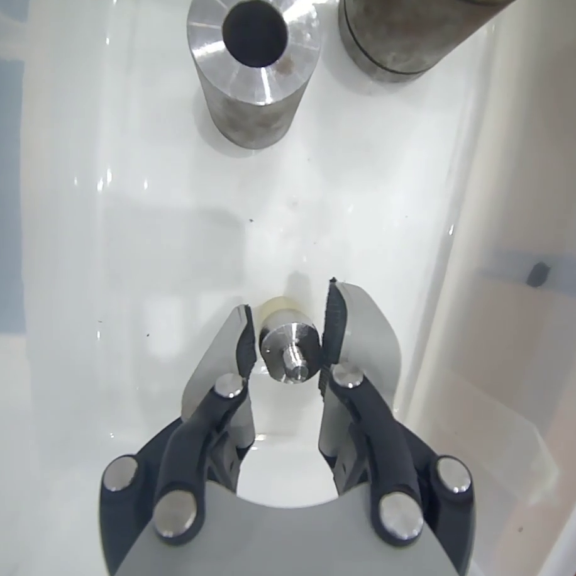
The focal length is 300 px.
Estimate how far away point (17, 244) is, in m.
0.128
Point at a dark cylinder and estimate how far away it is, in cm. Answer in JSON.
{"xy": [413, 32], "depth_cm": 9.7}
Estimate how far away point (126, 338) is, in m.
0.147
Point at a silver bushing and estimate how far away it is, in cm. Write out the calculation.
Pixel: (253, 68)
Edge pixels: (195, 68), (315, 68)
Size in the image = 315 - 195 = 120 px
Real size ≈ 3.4 cm
Distance from the camera = focal length × real size / size in the image = 300 × 3.4 / 120 = 8.5 cm
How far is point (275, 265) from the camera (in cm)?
14.9
